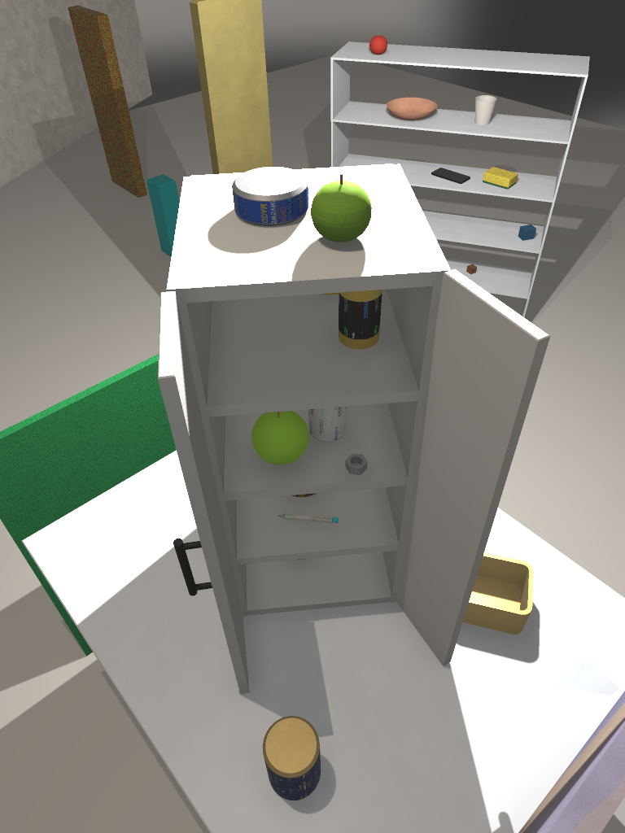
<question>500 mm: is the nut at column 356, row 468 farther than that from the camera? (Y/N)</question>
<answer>Y</answer>
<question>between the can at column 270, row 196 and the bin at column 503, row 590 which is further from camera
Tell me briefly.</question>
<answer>The bin is further away.</answer>
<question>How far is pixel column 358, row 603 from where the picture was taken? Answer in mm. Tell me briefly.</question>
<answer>About 1041 mm.</answer>
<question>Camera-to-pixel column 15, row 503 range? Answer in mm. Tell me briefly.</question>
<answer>It's 1260 mm away.</answer>
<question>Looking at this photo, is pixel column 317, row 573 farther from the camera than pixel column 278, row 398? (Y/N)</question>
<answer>Y</answer>
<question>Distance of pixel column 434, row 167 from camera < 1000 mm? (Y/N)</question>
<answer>N</answer>
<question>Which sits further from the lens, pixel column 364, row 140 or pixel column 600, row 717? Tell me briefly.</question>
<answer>Pixel column 364, row 140 is deeper.</answer>
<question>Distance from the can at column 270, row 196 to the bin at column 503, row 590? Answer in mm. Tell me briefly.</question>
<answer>Around 768 mm, point to point.</answer>
